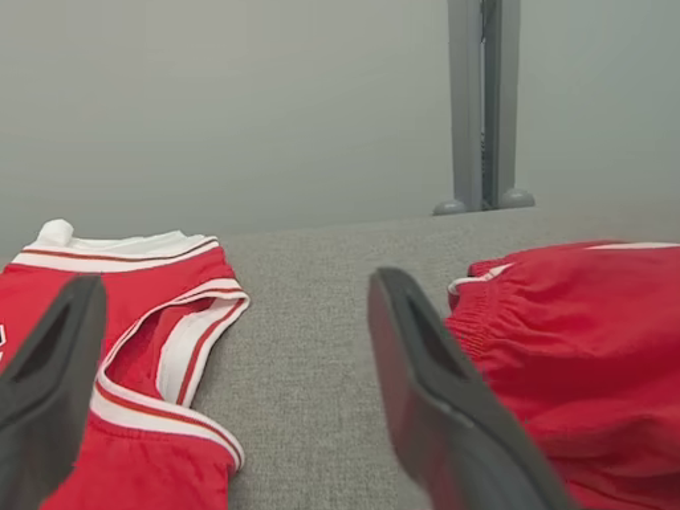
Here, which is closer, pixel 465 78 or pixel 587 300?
pixel 587 300

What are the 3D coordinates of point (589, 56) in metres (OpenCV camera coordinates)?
(0.255, -0.208, 0.723)

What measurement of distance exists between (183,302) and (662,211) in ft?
1.08

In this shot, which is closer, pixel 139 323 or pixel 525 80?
pixel 139 323

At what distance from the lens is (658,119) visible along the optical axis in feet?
2.49

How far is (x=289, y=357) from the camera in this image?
341 millimetres

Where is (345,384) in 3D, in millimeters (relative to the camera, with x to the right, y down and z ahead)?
(1, 62, 320)

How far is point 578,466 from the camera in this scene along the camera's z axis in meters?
0.25

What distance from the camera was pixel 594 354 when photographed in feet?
0.83

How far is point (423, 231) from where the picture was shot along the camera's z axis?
46.8 centimetres

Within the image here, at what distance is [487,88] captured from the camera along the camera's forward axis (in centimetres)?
73.6

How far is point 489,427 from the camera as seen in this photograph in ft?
0.26

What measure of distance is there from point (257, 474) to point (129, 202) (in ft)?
1.88

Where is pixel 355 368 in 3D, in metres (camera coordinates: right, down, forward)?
(0.007, 0.056, 0.331)

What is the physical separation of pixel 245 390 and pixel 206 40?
0.48 metres

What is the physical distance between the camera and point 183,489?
24.5 centimetres

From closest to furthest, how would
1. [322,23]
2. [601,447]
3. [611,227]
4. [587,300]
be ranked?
[601,447], [587,300], [611,227], [322,23]

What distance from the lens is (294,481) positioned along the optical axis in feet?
0.89

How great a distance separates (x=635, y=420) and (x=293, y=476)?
127 mm

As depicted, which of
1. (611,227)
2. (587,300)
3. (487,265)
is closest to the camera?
(587,300)

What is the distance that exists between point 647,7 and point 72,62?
1.981 feet

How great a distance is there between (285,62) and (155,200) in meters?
0.23

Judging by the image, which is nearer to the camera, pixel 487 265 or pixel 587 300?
pixel 587 300
